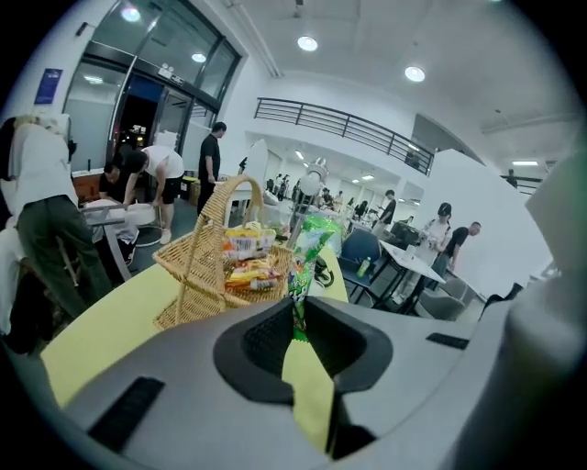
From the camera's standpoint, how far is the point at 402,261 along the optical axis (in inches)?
45.29

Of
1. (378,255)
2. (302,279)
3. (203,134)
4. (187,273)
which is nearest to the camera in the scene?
(302,279)

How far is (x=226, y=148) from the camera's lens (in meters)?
3.410

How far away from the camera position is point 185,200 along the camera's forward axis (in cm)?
291.4

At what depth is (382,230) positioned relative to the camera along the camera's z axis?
3.667 metres

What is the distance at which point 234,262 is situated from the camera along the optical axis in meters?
0.187

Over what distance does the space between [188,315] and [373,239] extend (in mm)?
1703

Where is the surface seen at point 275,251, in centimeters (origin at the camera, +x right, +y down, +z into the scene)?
(-3.8, 4.1, 27.2)

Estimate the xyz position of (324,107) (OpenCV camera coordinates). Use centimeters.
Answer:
(89.4, -375.0, 332.2)

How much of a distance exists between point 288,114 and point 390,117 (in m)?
3.239

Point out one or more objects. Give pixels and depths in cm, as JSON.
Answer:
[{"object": "green packet", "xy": [307, 252], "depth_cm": 12.0}, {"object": "basket", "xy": [198, 275], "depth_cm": 15.6}]

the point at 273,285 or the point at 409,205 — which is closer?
the point at 273,285

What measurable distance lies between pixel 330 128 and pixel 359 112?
110.2cm

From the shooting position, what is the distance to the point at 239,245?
18.1 cm

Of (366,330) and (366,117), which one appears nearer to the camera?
(366,330)

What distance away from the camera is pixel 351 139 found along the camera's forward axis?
11.780ft

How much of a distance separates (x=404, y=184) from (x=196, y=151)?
628.7 cm

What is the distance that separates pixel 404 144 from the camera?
3318 mm
